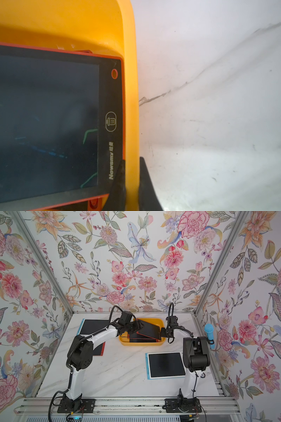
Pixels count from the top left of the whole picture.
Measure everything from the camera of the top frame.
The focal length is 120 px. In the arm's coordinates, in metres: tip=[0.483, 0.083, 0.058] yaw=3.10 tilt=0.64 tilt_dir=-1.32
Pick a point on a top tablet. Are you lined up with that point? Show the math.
Top tablet: at (36, 118)
Spot straight below the gripper: (136, 154)
Gap right in the picture ≈ -0.074 m
Gap up in the picture ≈ 0.037 m
Picture right, in the arm's axes = (cos(yaw), sin(yaw)) = (cos(3.10), sin(3.10)) = (-0.999, 0.042)
Picture up, in the arm's axes = (-sin(yaw), cos(yaw)) = (-0.042, -0.999)
Move = gap right × picture right + gap up × picture up = -0.074 × (-0.999, 0.042) + 0.037 × (-0.042, -0.999) = (0.072, -0.040) m
New position = tip + move = (0.483, 0.083) + (0.072, -0.040) = (0.555, 0.043) m
Distance to move = √(0.072² + (-0.040)²) = 0.082 m
Lined up (within 0.02 m)? 0.082 ≥ 0.02, so no
